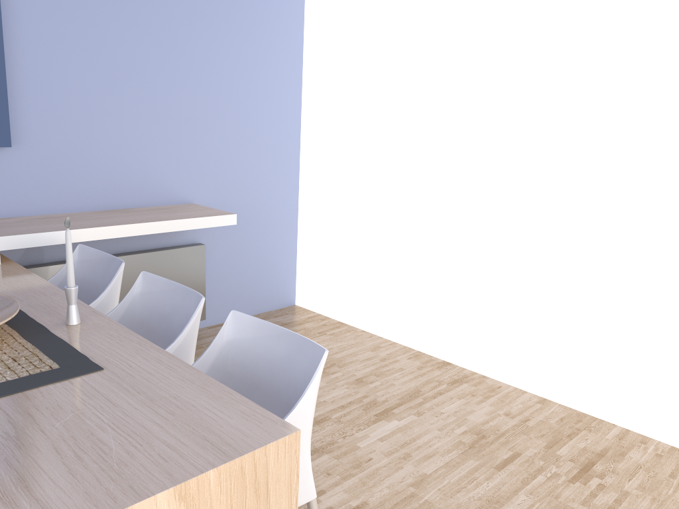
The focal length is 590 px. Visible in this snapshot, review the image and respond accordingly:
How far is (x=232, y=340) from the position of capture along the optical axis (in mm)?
1866

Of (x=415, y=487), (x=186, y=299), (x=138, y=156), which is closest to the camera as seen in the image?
(x=186, y=299)

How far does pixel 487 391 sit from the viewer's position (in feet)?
10.5

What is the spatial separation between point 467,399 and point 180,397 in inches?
78.8

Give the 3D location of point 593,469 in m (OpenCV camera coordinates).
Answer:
(1.08, 0.91, 2.50)

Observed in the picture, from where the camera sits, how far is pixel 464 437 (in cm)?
271

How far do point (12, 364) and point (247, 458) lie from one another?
0.78 metres

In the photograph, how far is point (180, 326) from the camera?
216 cm

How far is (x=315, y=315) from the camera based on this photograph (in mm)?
4286

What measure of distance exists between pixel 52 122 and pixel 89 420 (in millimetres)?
2201

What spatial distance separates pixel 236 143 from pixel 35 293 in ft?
6.36

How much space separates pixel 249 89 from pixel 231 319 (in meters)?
2.36

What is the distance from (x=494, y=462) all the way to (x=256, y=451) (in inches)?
63.3

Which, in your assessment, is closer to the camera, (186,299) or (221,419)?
(221,419)

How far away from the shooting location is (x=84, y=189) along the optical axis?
3197 millimetres

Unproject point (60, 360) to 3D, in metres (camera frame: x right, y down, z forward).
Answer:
(-0.76, 0.29, 1.61)

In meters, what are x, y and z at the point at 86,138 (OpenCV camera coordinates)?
(-1.36, -0.62, 3.15)

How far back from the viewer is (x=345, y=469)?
2412 mm

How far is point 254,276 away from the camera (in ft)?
13.7

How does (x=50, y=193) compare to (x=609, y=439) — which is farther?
(x=50, y=193)

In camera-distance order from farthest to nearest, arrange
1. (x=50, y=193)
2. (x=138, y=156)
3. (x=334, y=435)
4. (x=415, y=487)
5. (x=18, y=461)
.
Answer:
(x=138, y=156) → (x=50, y=193) → (x=334, y=435) → (x=415, y=487) → (x=18, y=461)

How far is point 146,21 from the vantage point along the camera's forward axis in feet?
10.7
